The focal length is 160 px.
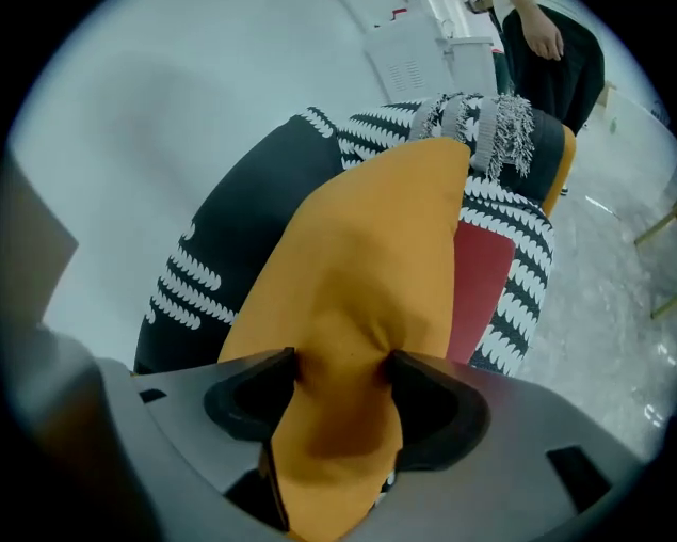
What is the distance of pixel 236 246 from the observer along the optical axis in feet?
1.21

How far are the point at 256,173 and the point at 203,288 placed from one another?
325 millimetres

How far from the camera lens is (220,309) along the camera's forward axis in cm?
38.1

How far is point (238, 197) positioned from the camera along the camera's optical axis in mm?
345

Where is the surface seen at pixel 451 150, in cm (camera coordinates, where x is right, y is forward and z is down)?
(12.7, 13.4, -13.6)

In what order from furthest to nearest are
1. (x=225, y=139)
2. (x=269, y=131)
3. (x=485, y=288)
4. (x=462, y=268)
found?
(x=269, y=131), (x=225, y=139), (x=462, y=268), (x=485, y=288)

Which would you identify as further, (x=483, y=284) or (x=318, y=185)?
(x=318, y=185)

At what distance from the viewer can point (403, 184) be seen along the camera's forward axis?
127mm

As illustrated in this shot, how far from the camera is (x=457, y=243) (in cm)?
20.3

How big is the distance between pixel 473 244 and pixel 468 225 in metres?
0.04

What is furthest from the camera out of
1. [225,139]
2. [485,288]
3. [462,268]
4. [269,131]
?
[269,131]

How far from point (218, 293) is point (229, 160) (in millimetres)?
359

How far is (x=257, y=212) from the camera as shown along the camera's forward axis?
14.75 inches

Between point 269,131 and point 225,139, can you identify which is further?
point 269,131

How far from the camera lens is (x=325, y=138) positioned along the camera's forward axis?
1.299 ft

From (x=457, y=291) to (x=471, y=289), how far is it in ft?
0.06

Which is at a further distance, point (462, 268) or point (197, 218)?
point (197, 218)

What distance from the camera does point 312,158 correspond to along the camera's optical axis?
0.40 m

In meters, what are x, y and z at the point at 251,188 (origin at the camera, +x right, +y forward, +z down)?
(-0.220, 0.353, -0.208)

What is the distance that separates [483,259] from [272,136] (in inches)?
21.83

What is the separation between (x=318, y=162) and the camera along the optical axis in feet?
1.34

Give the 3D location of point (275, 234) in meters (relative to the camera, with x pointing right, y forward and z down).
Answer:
(-0.169, 0.412, -0.099)

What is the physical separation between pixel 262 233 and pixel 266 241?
2.4 centimetres
